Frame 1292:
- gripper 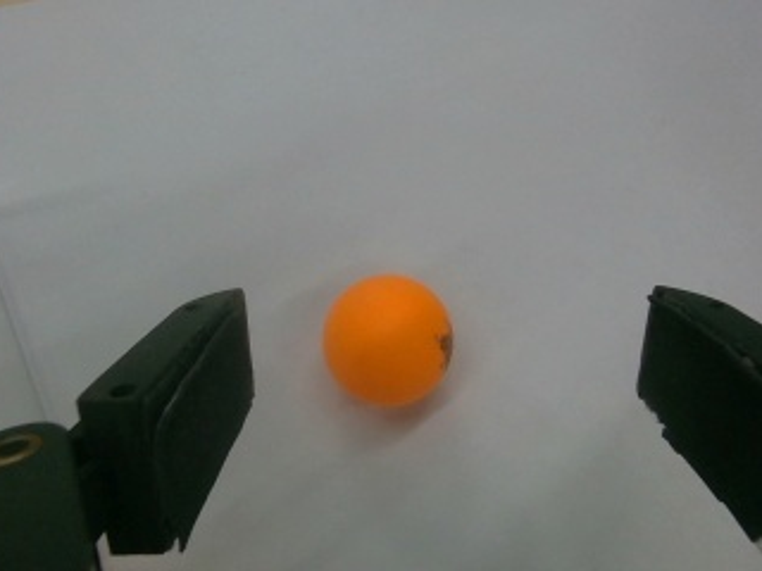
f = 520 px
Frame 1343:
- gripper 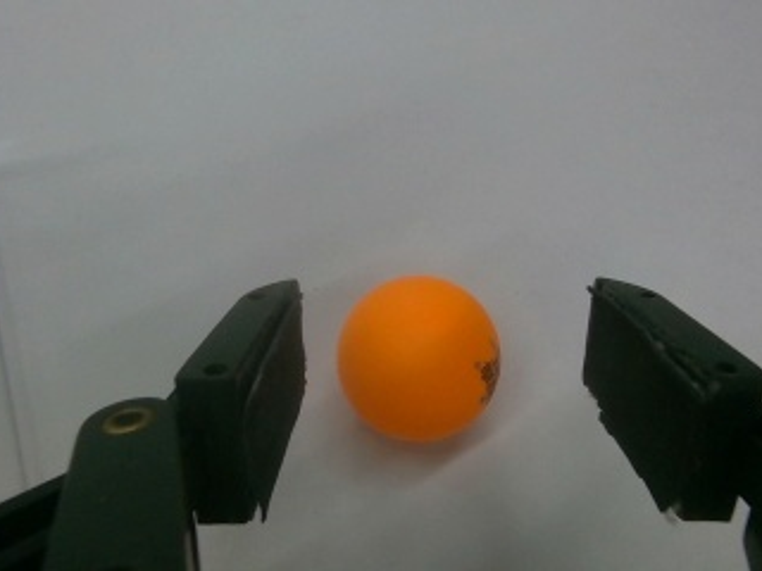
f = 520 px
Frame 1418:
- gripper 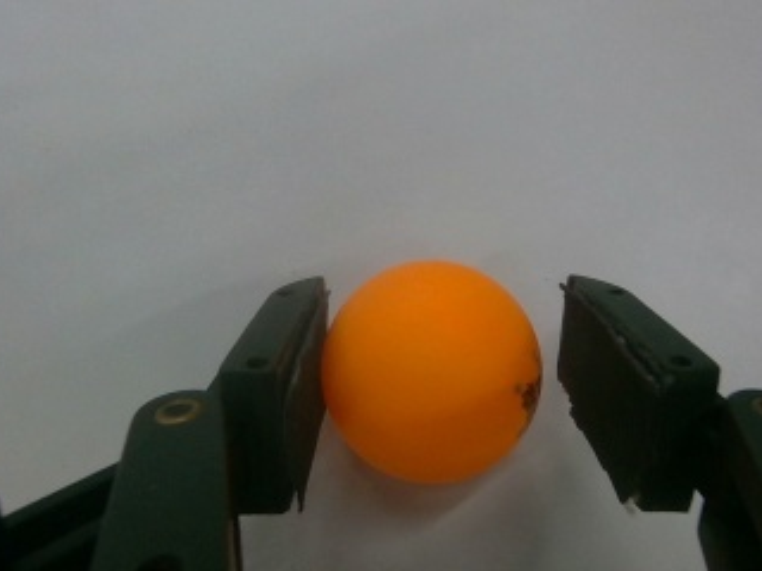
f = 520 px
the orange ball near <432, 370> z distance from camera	7.8 cm
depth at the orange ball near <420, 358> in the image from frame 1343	11.3 cm
